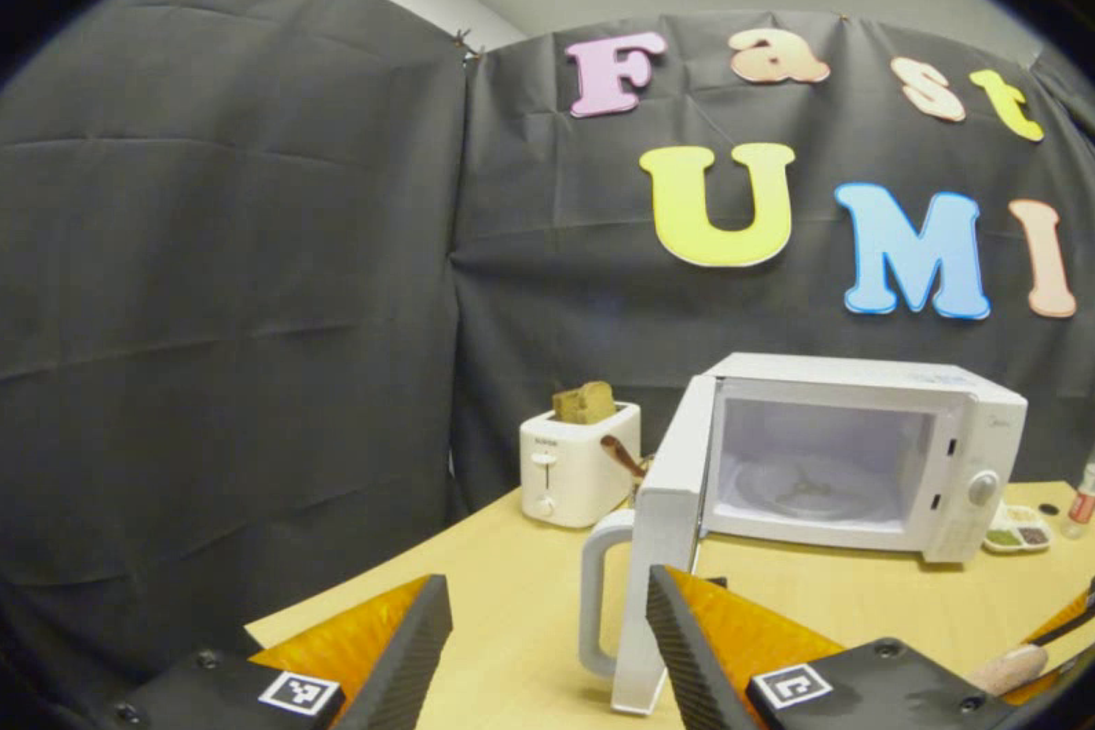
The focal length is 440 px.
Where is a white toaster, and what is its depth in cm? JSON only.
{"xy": [572, 474], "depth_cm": 62.7}
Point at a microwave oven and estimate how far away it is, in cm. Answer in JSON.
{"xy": [767, 467], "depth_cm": 55.1}
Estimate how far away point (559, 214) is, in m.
1.02
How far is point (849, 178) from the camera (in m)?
0.70
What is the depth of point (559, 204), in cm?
102.1
